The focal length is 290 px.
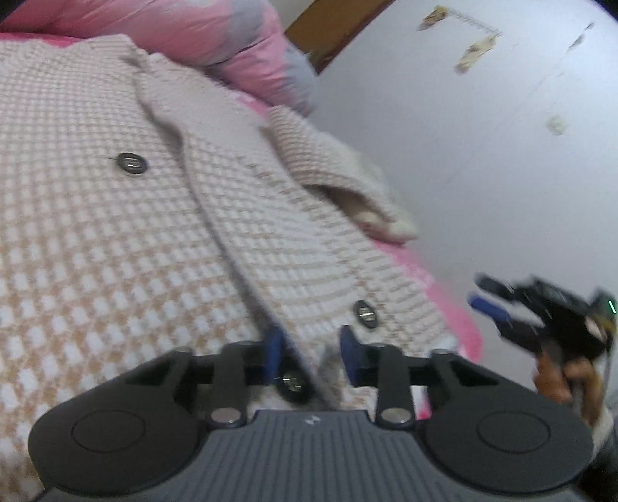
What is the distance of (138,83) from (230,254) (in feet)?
0.92

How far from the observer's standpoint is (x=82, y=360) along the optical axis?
72 mm

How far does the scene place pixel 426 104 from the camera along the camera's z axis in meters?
1.30

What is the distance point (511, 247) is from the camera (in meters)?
1.07

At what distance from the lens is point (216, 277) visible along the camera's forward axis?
151 mm

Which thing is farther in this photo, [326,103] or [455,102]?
[326,103]

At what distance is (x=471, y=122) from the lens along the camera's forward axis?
116.4cm

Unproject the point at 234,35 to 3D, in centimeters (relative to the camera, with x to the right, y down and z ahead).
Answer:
(-19.4, -55.6, 52.0)

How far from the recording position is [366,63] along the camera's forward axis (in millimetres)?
1525

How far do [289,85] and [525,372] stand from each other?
5.098 ft

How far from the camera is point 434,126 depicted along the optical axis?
128.0 centimetres

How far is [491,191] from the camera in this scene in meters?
1.12

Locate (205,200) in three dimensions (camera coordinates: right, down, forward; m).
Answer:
(-0.072, -0.040, 0.178)

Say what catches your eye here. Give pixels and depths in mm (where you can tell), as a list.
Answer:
- pink bedspread (454, 308)
- checked cardigan (116, 239): 118 mm

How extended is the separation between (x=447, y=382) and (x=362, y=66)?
1994 mm

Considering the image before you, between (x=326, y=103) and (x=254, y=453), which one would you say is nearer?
(x=254, y=453)

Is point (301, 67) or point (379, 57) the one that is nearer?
point (301, 67)

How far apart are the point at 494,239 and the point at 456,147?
0.50m
